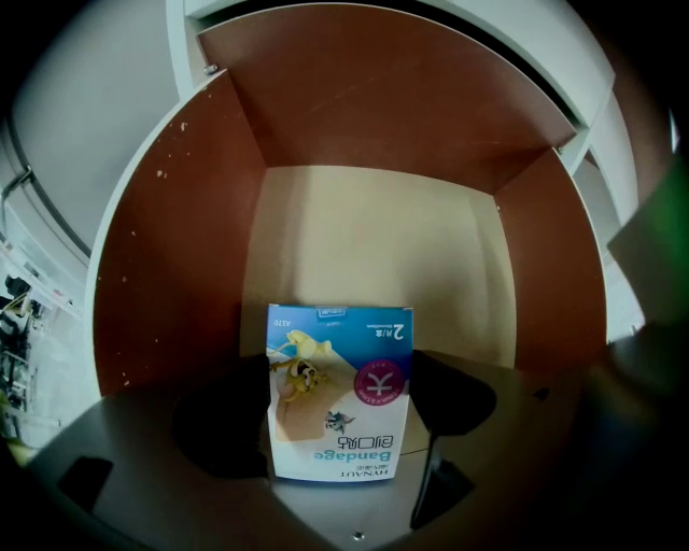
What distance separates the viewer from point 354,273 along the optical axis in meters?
0.124

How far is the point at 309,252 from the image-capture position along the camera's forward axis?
0.125 m

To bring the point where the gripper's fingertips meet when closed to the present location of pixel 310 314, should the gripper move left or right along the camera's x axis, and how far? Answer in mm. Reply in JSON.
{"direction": "left", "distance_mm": 26}

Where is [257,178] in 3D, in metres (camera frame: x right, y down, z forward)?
(-0.077, -0.089, 0.125)

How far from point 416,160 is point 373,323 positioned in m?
0.158

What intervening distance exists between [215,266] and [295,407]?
0.096 m

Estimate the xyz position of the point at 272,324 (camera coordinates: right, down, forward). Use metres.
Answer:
(-0.041, 0.028, 0.088)

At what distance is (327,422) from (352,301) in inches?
3.20

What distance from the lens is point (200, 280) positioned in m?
0.071

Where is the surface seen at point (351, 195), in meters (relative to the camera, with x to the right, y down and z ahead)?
(0.007, -0.073, 0.137)

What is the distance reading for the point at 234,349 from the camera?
0.340 feet

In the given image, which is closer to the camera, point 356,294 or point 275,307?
point 275,307

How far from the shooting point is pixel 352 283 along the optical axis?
0.123 meters

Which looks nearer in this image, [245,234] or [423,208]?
[245,234]

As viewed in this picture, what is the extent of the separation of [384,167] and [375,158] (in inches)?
0.57

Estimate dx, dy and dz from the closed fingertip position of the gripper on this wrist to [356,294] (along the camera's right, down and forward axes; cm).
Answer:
(0.2, -3.9, 1.2)

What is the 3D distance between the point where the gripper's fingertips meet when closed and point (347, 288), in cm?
4.5

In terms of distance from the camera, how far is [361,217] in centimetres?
13.4

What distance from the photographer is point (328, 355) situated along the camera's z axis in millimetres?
85

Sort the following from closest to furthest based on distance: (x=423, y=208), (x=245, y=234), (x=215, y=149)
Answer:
(x=215, y=149) < (x=245, y=234) < (x=423, y=208)

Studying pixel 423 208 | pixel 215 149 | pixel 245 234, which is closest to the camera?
pixel 215 149

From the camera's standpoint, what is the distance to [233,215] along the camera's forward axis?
0.097 meters

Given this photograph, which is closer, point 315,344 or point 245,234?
point 315,344

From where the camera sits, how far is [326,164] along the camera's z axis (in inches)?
5.59

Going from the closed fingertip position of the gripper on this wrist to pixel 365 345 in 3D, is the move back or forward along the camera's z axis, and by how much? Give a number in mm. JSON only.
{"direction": "back", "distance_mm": 23}

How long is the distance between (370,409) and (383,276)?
92 mm

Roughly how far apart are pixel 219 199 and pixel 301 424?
143mm
